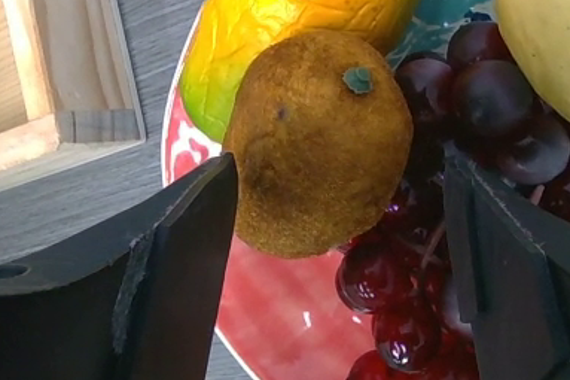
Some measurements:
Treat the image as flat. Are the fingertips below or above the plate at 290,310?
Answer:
above
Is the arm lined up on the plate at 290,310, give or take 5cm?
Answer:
no
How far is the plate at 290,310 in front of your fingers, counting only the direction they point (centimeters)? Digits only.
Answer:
0.5
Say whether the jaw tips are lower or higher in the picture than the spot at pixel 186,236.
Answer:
higher
